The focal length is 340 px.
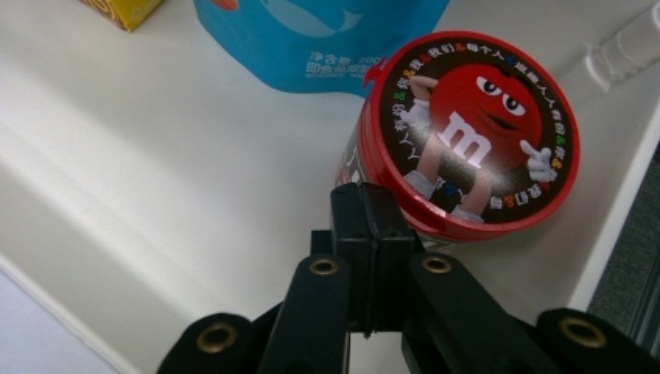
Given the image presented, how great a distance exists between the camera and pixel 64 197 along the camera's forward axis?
5.86 inches

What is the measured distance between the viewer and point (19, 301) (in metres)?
0.138

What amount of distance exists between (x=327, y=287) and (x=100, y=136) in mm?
150

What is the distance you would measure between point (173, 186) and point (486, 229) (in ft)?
0.436

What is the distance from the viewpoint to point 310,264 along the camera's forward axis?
0.073 meters

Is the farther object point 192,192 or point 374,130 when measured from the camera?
point 192,192

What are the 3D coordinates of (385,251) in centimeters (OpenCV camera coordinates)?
(1.2, 1.4, 7.5)

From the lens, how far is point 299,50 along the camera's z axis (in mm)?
146

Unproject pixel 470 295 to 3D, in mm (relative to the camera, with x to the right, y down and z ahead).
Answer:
(26, 20, 61)

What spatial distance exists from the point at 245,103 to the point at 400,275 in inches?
5.14

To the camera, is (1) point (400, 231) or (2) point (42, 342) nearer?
(1) point (400, 231)

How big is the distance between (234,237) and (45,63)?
128mm

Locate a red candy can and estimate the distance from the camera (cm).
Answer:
(475, 123), 10.7 cm

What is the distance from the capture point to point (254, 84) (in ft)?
0.584

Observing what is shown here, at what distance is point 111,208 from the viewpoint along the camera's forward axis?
151 mm

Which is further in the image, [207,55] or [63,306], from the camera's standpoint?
[207,55]

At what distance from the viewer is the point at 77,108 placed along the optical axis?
161 millimetres

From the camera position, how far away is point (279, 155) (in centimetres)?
16.9
